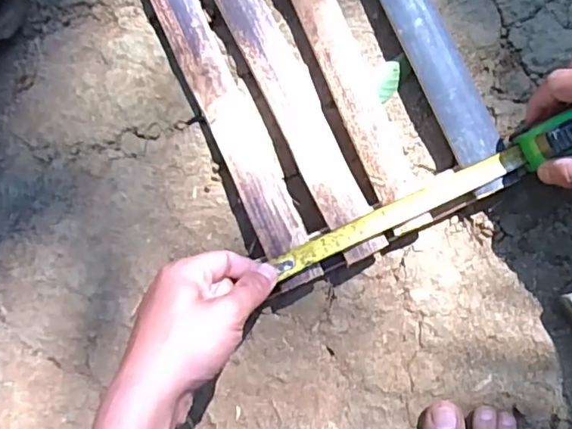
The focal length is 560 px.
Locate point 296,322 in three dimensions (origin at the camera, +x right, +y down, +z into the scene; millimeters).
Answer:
(10, 87, 461)

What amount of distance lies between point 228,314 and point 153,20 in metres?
0.260

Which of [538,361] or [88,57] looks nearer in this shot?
[538,361]

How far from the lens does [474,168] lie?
0.418m

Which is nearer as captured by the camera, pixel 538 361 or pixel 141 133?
pixel 538 361

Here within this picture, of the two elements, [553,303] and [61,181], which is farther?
[61,181]

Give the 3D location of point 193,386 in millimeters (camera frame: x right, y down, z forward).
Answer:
(-53, 101, 351)

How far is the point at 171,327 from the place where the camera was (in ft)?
1.185

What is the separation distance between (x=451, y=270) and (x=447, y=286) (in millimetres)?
13

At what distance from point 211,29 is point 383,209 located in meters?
0.206

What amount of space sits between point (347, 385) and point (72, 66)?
347mm

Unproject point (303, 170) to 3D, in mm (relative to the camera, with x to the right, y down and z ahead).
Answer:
(15, -35, 434)

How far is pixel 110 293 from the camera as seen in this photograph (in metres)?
0.475

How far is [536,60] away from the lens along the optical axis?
1.424ft

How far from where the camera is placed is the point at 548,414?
0.424m

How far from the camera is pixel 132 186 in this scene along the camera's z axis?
47.5 centimetres

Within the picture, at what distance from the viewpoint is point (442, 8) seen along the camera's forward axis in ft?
1.453

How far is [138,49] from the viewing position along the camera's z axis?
18.72 inches

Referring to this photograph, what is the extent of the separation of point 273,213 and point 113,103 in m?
0.166

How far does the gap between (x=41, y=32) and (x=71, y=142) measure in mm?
103

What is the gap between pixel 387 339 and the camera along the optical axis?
447mm
